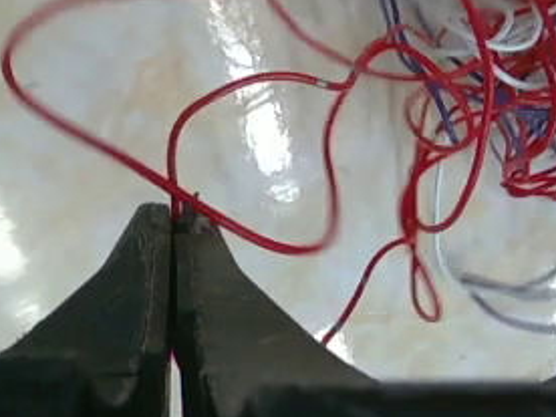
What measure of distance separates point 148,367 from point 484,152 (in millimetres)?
232

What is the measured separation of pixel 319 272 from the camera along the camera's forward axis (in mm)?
280

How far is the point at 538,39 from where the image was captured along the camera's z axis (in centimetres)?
27.1

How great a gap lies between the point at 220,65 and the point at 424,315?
12.8cm

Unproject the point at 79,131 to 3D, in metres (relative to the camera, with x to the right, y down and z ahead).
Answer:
(-0.059, -0.022, 0.227)

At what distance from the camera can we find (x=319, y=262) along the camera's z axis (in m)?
0.28

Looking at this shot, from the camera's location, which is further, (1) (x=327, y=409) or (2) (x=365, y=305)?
(2) (x=365, y=305)

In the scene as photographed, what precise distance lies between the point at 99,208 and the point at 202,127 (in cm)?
4.0

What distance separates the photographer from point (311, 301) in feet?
0.93

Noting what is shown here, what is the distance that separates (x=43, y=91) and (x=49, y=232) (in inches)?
1.71

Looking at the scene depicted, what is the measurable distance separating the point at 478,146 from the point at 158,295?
21.0cm

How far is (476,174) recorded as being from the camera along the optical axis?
293 millimetres

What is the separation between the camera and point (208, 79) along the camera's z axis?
23.9 cm

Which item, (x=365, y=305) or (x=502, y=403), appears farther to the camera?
(x=365, y=305)

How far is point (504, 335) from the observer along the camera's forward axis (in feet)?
1.07

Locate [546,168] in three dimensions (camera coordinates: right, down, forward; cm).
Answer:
(9.7, -1.5, 30.1)

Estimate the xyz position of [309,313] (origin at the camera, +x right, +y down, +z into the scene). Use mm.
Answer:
(10, 36, 284)

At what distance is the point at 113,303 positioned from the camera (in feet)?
0.31

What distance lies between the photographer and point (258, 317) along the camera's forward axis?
93 mm
